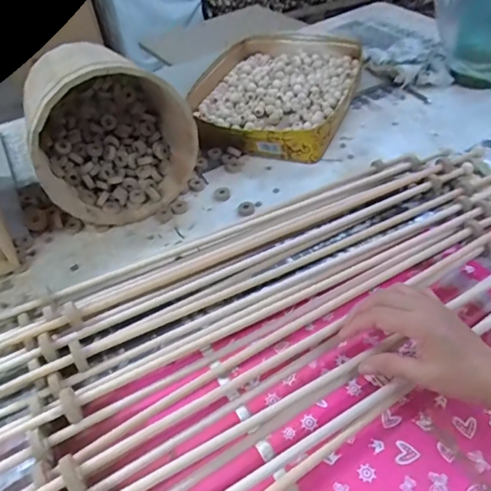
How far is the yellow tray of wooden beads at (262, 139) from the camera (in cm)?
91.6
